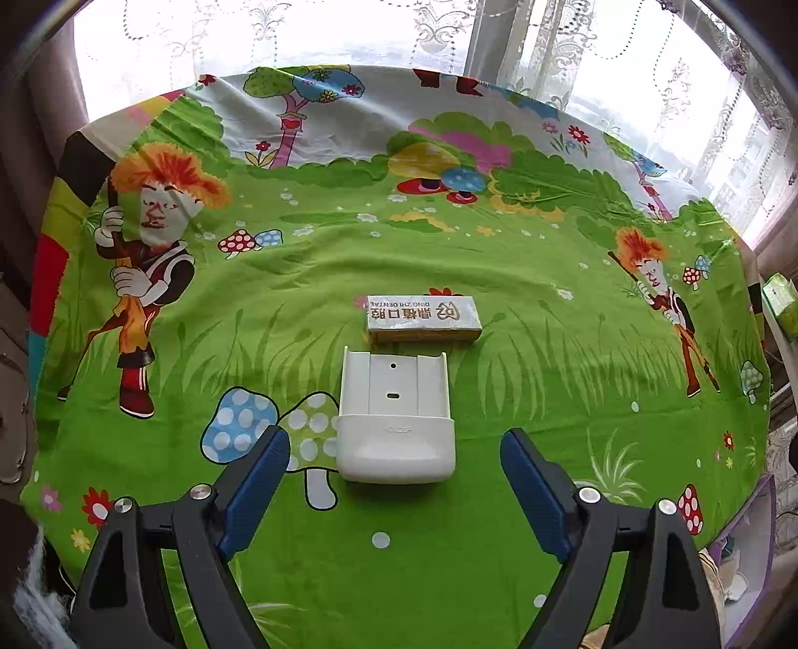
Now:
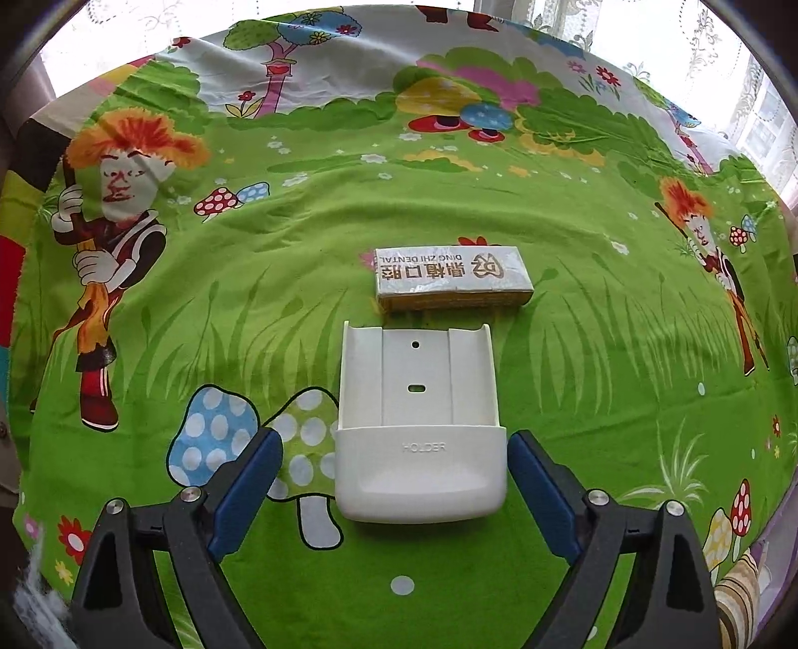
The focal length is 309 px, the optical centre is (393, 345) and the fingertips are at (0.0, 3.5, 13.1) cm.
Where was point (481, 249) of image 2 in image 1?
[445, 298]
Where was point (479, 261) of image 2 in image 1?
[442, 308]
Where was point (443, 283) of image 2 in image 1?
[414, 323]
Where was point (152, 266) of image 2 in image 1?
[184, 289]
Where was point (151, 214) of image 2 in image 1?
[182, 245]
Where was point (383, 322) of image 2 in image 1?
[371, 349]
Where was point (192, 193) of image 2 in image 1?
[216, 230]
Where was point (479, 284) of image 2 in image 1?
[440, 324]
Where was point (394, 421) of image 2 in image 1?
[376, 412]
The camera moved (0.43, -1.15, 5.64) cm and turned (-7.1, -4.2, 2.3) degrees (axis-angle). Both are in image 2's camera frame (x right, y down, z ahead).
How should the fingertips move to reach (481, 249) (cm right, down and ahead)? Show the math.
Same point in image 1: (445, 298)
Lens distortion: too large to triangulate
Depth ≈ 15.0 cm
Right of the camera ≈ 4.6 cm
Down from the camera ≈ -5.0 cm
Offset = (right, down, depth) - fingertips = (4.6, -5.0, 15.0) - (0.0, 3.5, 13.1) = (4.6, -8.5, 1.9) cm
Between the fingers? no
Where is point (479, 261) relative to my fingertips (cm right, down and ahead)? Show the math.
Same point in image 1: (442, 308)
Lens distortion: too large to triangulate
Depth ≈ 14.6 cm
Right of the camera ≈ 4.3 cm
Down from the camera ≈ -4.2 cm
Offset = (right, down, depth) - fingertips = (4.3, -4.2, 14.6) - (0.0, 3.5, 13.1) = (4.3, -7.7, 1.5) cm
Between the fingers? no
